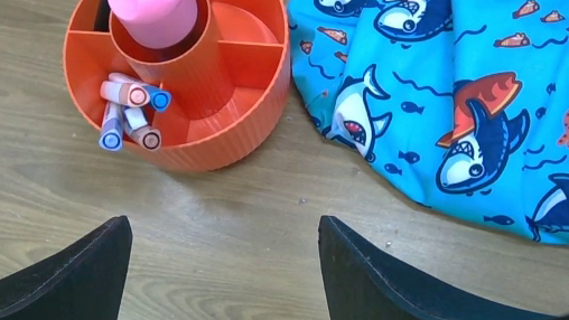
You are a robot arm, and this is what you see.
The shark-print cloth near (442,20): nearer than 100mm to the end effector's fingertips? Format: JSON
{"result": false}
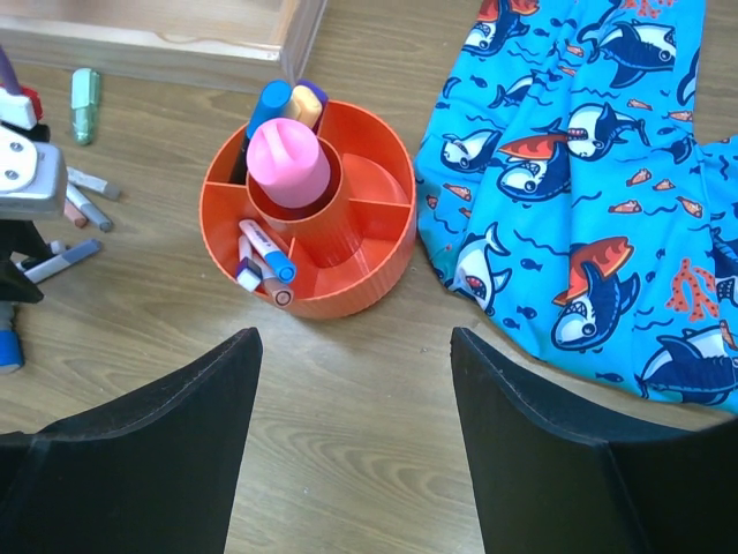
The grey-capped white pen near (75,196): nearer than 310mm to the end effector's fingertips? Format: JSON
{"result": false}
